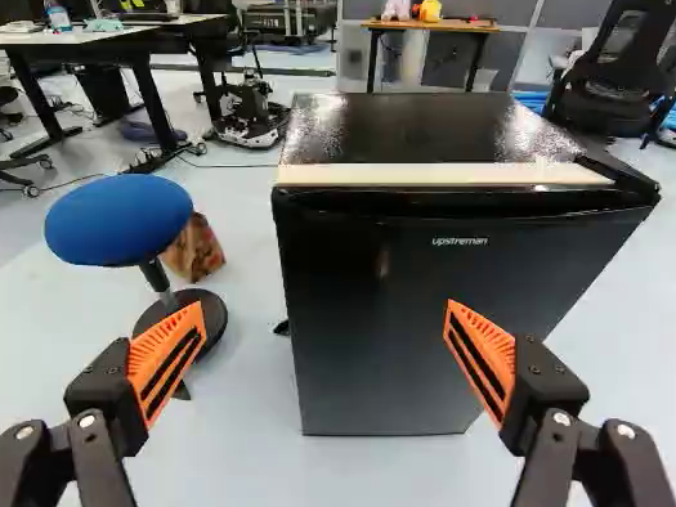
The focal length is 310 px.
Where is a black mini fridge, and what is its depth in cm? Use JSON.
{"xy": [438, 129], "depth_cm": 50.3}
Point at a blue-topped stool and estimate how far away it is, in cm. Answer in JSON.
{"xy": [119, 221], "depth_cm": 66.0}
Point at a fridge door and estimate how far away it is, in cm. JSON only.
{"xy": [412, 322], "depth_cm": 50.4}
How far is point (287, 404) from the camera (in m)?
0.93
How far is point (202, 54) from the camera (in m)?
2.05
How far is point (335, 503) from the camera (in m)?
0.75
